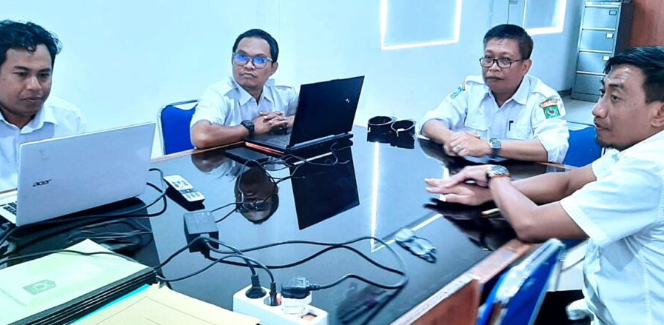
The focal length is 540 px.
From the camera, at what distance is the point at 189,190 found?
1.43 m

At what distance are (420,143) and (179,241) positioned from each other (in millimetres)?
1183

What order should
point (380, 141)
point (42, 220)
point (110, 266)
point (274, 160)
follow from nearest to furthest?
point (110, 266) < point (42, 220) < point (274, 160) < point (380, 141)

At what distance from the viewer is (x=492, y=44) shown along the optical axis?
2112 millimetres

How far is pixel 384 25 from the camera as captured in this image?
418 centimetres

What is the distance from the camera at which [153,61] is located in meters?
2.86

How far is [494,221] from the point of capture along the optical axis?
1312mm

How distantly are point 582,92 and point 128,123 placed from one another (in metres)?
5.51

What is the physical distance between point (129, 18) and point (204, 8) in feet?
1.49

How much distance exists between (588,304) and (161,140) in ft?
5.82

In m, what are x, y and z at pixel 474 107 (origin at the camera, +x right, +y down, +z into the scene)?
(0.62, -0.24, 2.30)

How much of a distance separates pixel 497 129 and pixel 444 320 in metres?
1.71

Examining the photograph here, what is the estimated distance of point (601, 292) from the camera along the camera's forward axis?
4.31 ft

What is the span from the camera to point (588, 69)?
20.8 ft

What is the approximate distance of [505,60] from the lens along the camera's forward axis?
2.09 m

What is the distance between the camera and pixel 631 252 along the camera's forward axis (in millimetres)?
1271

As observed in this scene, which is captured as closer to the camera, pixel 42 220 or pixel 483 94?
pixel 42 220

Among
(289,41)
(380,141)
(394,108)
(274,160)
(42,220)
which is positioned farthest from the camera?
(394,108)

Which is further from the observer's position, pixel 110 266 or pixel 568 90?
pixel 568 90

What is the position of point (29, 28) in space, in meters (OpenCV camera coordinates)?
(-1.00, -0.44, 1.80)

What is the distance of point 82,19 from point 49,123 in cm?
85

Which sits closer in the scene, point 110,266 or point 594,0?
point 110,266

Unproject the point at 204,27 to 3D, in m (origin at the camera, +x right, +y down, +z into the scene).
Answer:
(-0.72, -0.76, 3.04)
